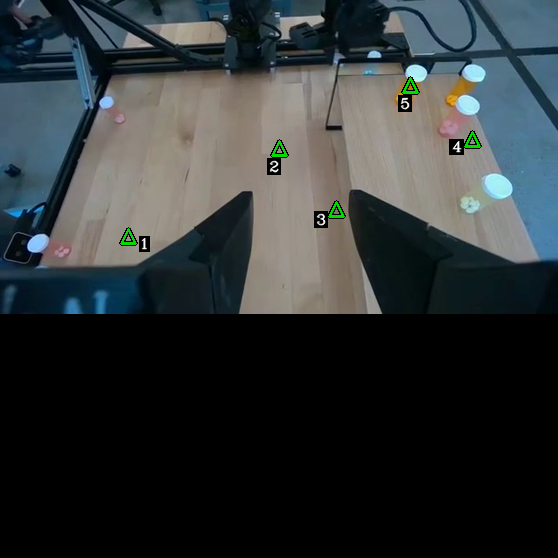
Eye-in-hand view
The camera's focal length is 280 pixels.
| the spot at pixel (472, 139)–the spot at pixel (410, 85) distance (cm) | 11.2 |
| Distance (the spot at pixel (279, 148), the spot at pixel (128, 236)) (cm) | 31.8 |
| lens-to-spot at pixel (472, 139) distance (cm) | 37.9 |
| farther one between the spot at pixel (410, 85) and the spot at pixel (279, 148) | spot at pixel (279, 148) |
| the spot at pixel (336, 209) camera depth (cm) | 49.4 |
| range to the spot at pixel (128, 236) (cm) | 48.5 |
